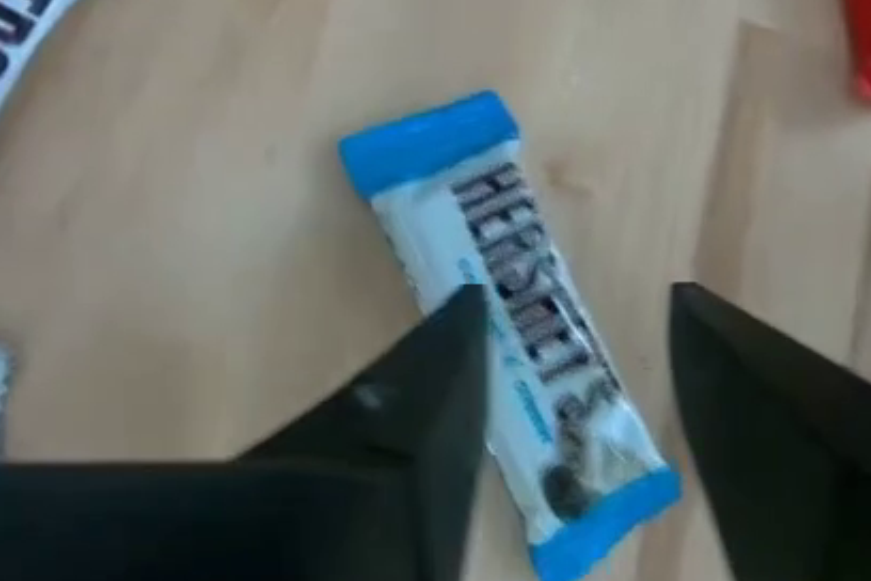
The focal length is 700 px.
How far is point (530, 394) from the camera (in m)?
0.129
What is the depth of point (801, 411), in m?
0.071
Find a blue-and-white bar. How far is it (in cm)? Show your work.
Location: (515, 325)
Edge pixels: (414, 113), (618, 539)
Span in the image = sqrt((618 - 414)^2 + (539 - 113)^2) = 472 px
Actual span ≈ 9.1 cm
Distance from the camera = focal length * actual span / span in the image = 700 * 9.1 / 472 = 13.5 cm
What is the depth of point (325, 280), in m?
0.130
